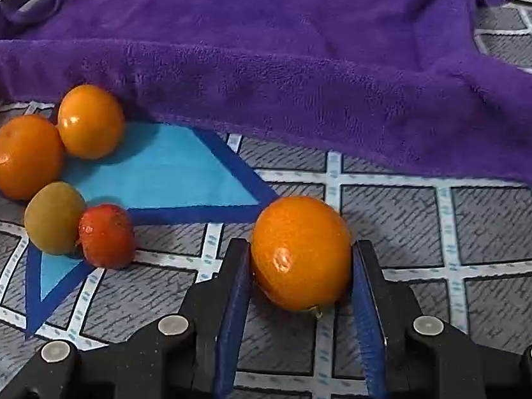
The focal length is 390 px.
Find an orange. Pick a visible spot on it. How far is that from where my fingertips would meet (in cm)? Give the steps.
Where the fingertips would meet: at (303, 259), depth ≈ 12.9 cm
Orange: at (303, 260), depth ≈ 10.1 cm
Forward = object depth - fingertip depth = 10.1 - 12.9 = -2.8 cm
Right of the fingertips ≈ 0.0 cm
Down from the fingertips ≈ -0.8 cm
Straight-line distance = sqrt(forward^2 + right^2 + down^2) = sqrt((-2.8)^2 + 0.0^2 + (-0.8)^2) = 2.9 cm
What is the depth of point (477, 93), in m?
0.131
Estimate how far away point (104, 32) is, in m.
0.228
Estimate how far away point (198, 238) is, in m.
0.136
